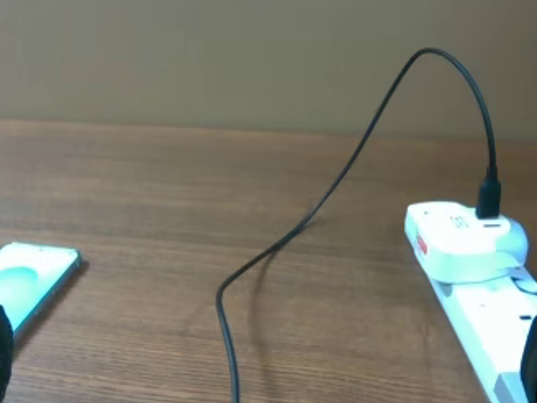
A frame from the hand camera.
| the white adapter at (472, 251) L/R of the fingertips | right |
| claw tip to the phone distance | 13.8 inches |
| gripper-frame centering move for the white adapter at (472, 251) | 5.2 inches right / 5.3 inches down |
